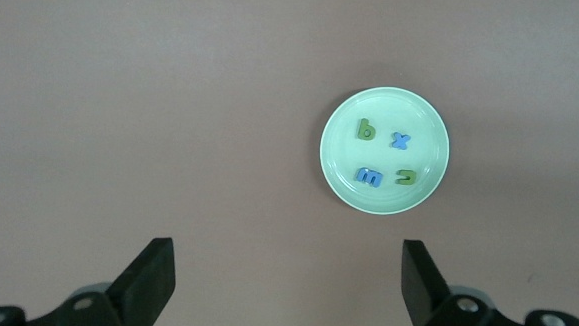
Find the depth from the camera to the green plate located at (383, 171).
62.2 cm
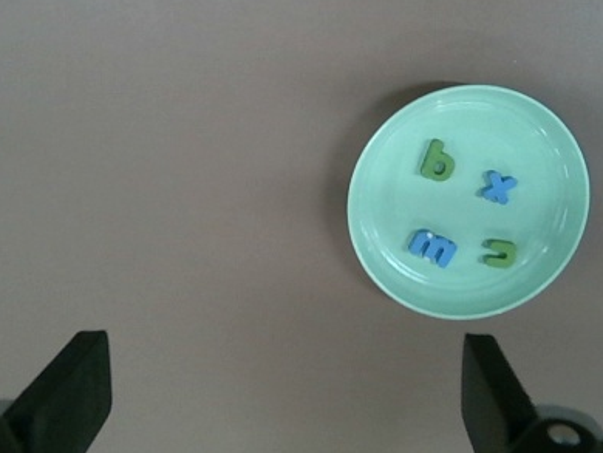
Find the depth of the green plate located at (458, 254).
52.1 cm
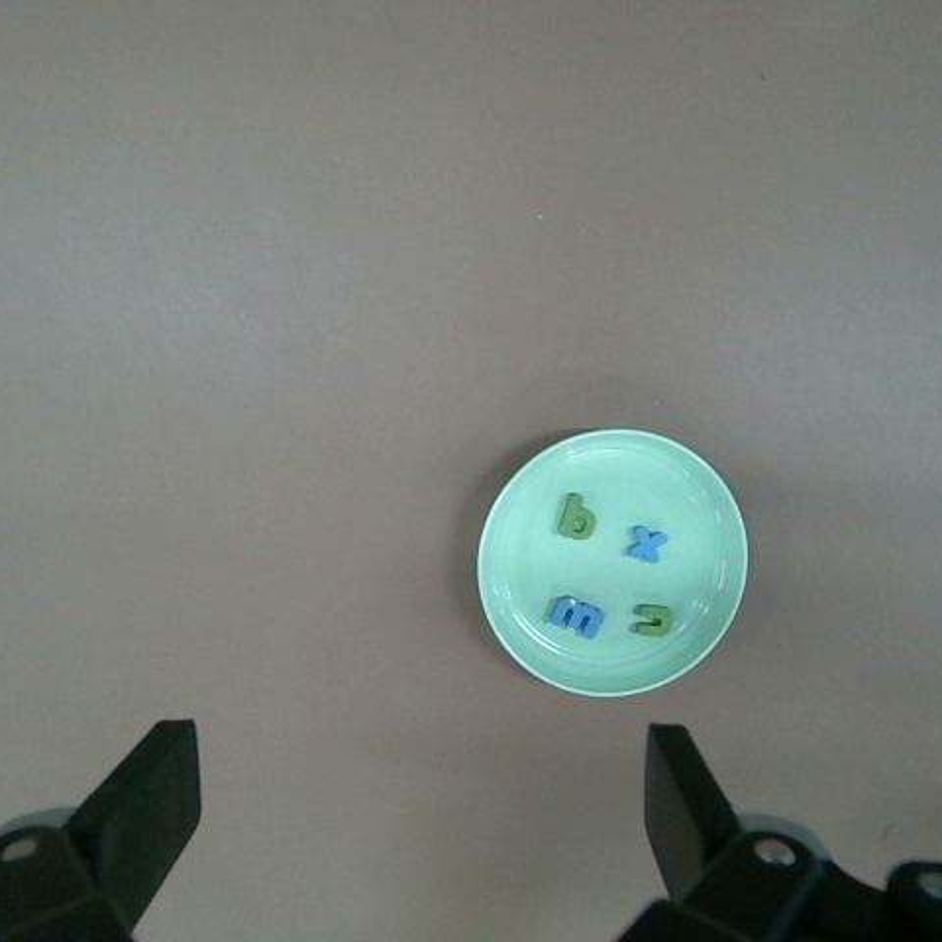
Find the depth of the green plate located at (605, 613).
58.2 cm
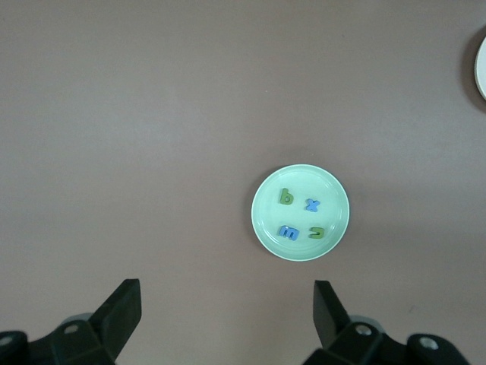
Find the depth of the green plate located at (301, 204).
61.7 cm
